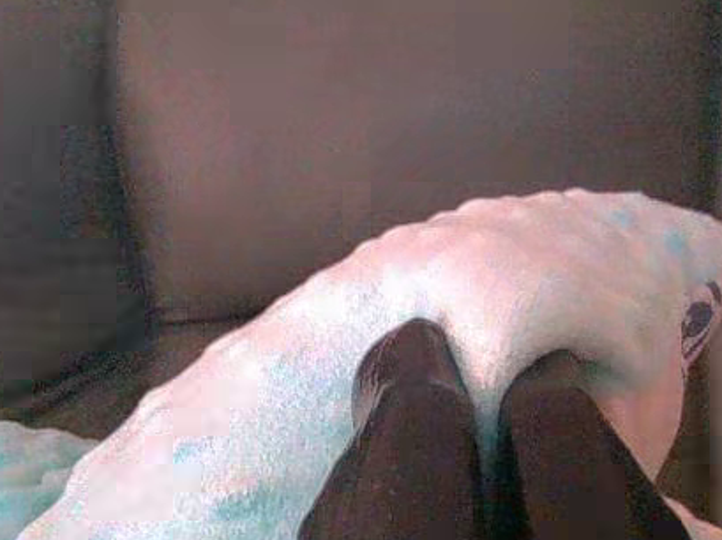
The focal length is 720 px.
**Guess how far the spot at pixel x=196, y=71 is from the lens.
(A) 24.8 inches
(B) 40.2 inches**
(A)

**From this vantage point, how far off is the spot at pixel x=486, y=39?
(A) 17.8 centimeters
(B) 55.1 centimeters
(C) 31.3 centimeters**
(B)

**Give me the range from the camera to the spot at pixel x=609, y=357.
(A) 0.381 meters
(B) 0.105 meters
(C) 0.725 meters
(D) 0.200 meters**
(B)

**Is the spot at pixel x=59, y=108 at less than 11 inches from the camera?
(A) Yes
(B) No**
(B)

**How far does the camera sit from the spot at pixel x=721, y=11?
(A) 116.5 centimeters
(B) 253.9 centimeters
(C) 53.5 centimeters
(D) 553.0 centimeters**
(C)

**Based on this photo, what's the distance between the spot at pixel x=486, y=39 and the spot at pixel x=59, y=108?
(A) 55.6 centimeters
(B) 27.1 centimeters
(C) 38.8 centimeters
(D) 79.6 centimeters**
(C)

